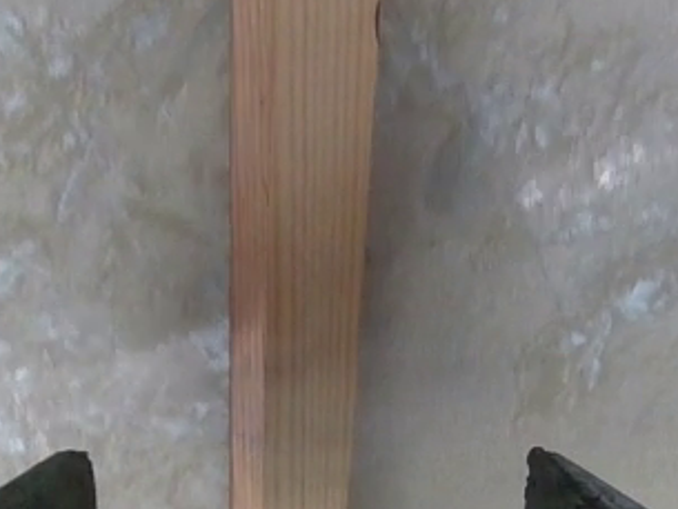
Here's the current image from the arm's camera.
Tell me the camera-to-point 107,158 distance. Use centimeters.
15.4 cm
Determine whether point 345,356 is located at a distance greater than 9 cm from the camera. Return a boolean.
true
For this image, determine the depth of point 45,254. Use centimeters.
16.0 cm
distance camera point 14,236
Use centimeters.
15.9 cm
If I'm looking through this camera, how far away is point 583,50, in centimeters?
15.0 cm
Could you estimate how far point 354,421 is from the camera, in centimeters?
17.5 cm
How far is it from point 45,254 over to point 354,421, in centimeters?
6.2 cm
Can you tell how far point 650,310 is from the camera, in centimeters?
16.8 cm
